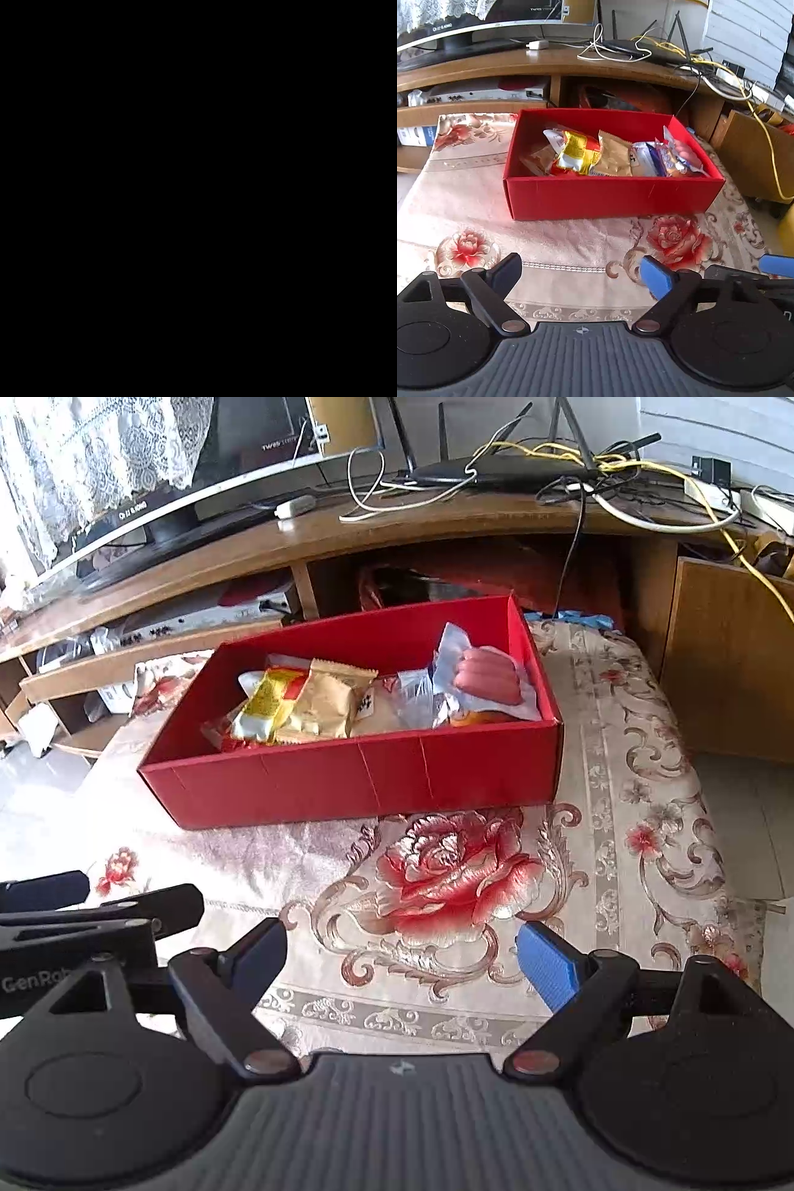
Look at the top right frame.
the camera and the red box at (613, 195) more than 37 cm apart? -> No.
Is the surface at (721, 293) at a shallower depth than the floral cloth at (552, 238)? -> Yes.
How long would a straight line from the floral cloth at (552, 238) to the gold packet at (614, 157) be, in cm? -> 12.4
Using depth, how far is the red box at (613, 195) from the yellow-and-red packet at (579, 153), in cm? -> 7.6
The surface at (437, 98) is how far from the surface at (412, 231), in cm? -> 37.6
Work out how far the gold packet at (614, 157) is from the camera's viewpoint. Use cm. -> 28.4
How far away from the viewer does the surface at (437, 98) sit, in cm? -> 42.0
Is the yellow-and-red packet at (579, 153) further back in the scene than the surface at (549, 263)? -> Yes.
